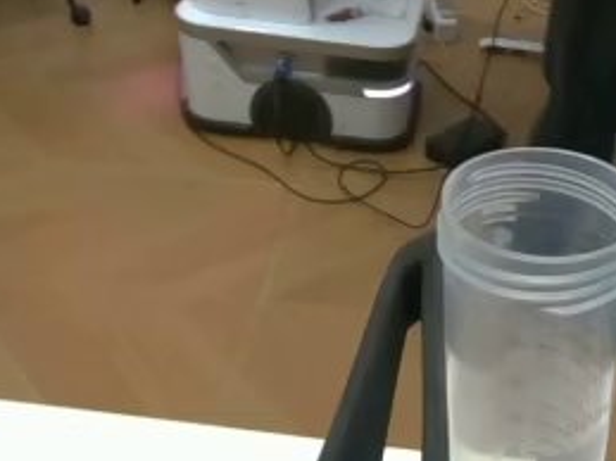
What's the spatial distance between the surface at <612, 67> and the surface at <208, 312> (meters)?
Around 0.87 m, point to point.
Distance of the surface at <72, 158> relative to the surface at <82, 48> (meters)?
It's about 0.57 m.
Checking: how far is the surface at <82, 48> from my camera right now (meters)?
Its depth is about 2.42 m.
